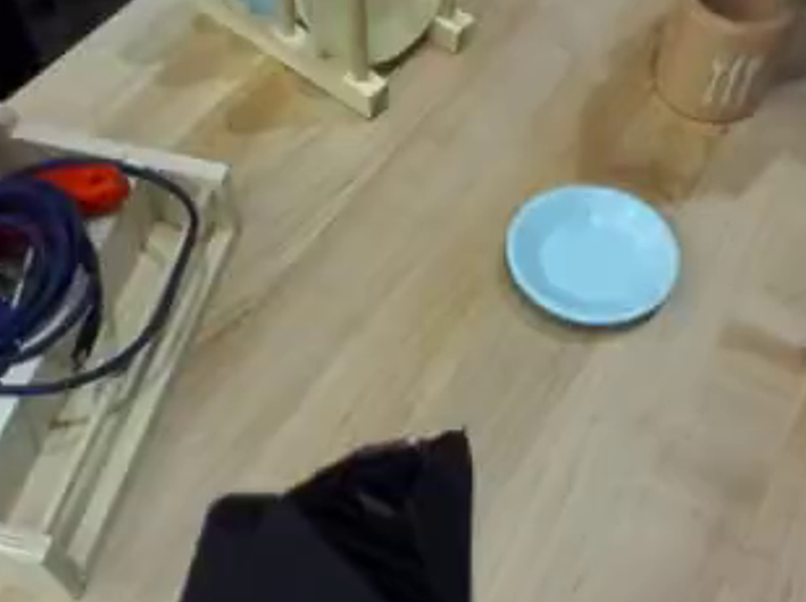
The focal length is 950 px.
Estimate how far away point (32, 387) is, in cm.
34.2
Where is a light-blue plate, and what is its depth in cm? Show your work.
Position in the image: (590, 238)
Edge pixels: (507, 255), (679, 255)
Span in the image = 679 - 507 = 172 px
Real span: about 7.9 cm
Distance = focal length * real span / span in the image = 950 * 7.9 / 172 = 43.6 cm
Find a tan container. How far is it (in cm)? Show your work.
Position in the image: (734, 14)
Edge pixels: (671, 18), (774, 63)
Span in the image = sqrt((774 - 671)^2 + (63 - 18)^2) = 112 px
Real span: about 5.5 cm
Distance = focal length * real span / span in the image = 950 * 5.5 / 112 = 46.7 cm
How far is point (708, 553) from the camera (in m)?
0.374
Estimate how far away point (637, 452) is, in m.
0.395
